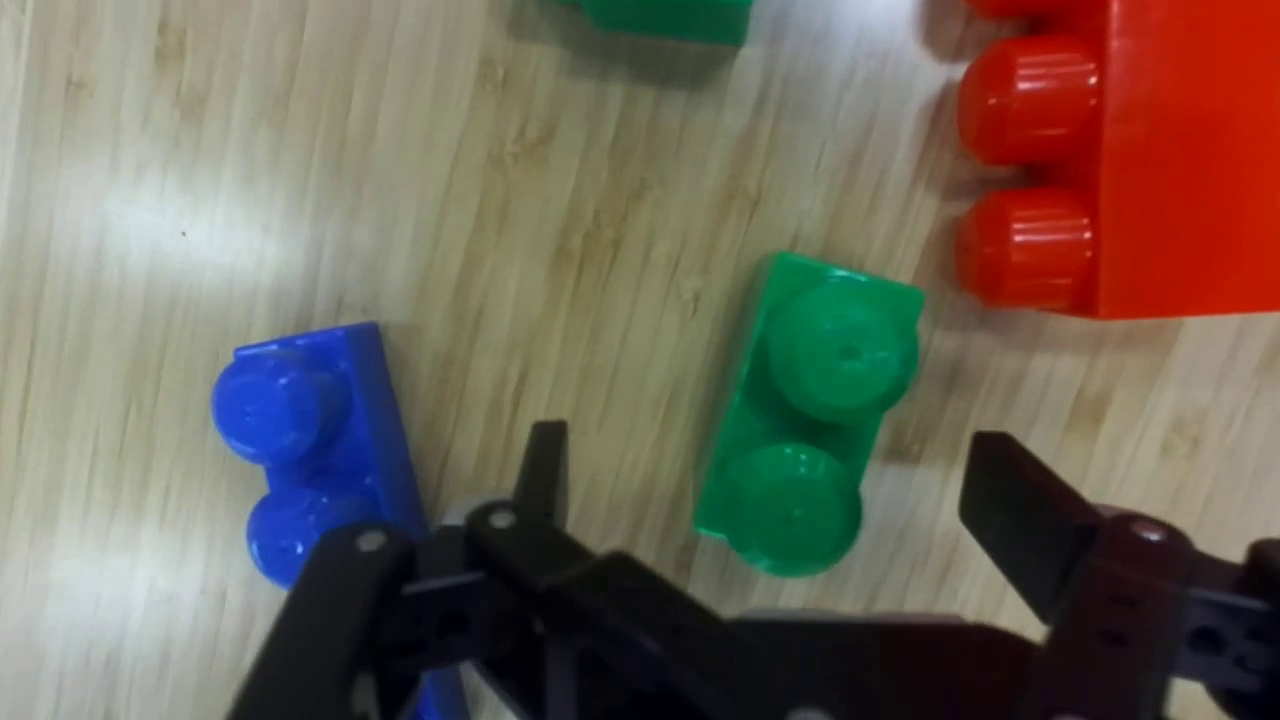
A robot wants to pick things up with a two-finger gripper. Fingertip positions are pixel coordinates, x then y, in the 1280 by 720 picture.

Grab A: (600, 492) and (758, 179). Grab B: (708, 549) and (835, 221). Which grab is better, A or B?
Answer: B

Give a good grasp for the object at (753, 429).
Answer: [[680, 367], [911, 432]]

